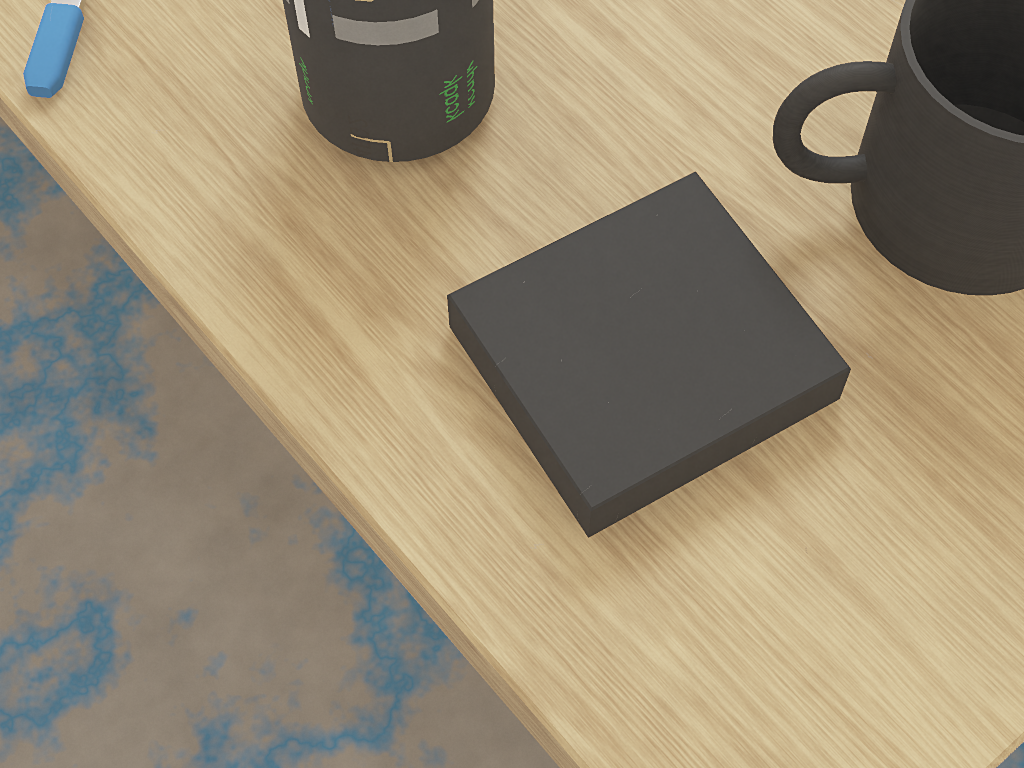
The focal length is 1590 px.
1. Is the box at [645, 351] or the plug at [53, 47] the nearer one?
the box
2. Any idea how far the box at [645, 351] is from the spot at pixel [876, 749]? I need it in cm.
about 15.0 centimetres
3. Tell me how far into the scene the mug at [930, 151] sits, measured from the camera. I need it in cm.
about 52.8 centimetres
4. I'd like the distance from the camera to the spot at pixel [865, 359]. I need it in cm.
about 56.8 centimetres
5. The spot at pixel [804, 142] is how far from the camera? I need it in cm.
about 61.3 centimetres
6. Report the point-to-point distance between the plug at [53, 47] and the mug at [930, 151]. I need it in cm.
about 33.8 centimetres
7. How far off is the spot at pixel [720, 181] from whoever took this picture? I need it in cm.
about 60.5 centimetres
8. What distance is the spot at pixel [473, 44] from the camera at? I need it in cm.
about 56.8 centimetres
